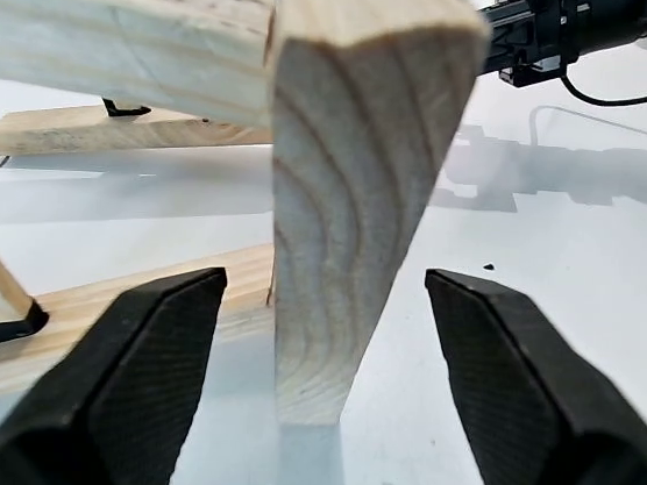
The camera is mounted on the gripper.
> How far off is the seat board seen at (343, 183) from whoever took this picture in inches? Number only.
2.5
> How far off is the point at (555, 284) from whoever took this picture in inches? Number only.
7.6
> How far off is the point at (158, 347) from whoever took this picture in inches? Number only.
2.6
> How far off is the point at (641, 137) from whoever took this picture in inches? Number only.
11.5
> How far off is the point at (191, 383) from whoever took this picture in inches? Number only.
3.2
